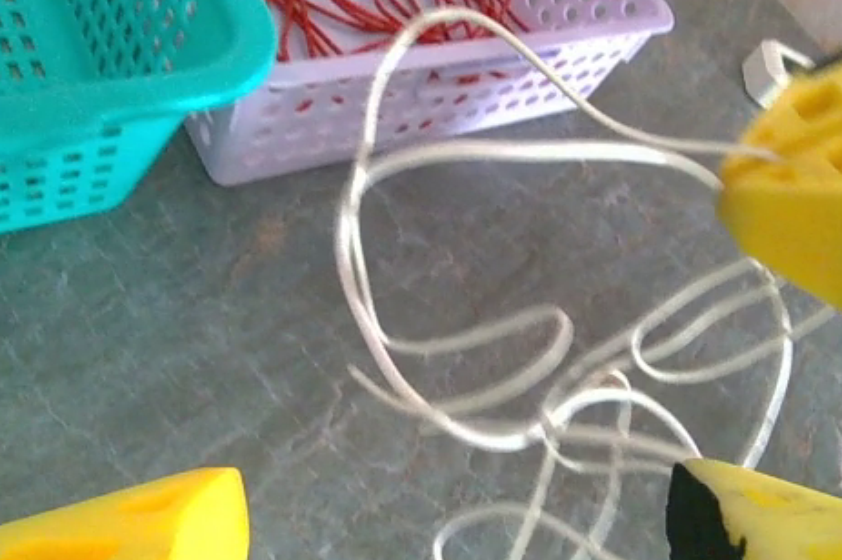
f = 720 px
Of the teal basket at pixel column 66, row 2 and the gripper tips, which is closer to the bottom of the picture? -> the gripper tips
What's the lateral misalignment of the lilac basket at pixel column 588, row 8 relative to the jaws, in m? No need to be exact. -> 0.08 m to the right
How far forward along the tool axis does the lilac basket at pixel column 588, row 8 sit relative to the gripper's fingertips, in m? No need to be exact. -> approx. 0.37 m
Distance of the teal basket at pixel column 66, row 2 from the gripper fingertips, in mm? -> approx. 309 mm
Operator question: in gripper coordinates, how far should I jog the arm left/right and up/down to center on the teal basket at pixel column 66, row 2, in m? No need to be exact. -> 0.17 m to the left, 0.03 m up
